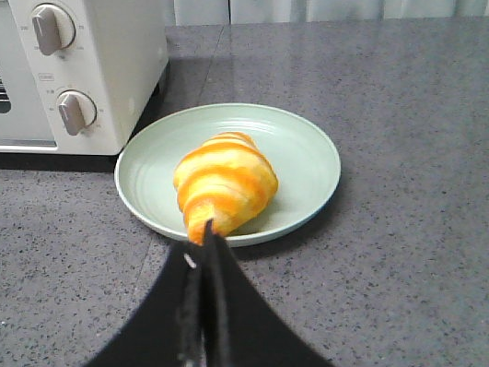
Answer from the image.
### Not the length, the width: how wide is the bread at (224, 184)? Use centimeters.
about 7.9 centimeters

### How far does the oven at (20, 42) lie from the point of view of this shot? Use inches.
about 14.6 inches

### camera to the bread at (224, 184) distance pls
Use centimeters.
about 32.7 centimeters

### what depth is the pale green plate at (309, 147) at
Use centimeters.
about 42.5 centimeters

